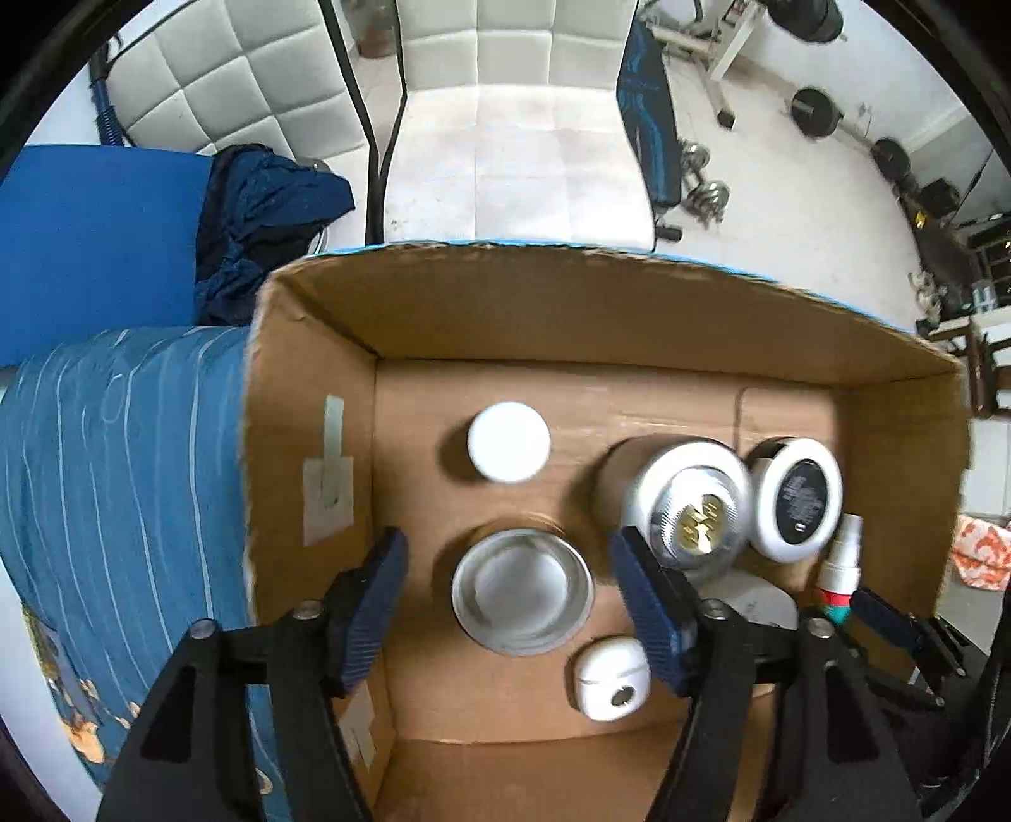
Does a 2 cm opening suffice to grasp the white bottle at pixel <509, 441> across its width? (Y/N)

N

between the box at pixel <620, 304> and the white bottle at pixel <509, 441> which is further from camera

The white bottle

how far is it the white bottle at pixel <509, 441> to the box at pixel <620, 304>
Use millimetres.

63 mm

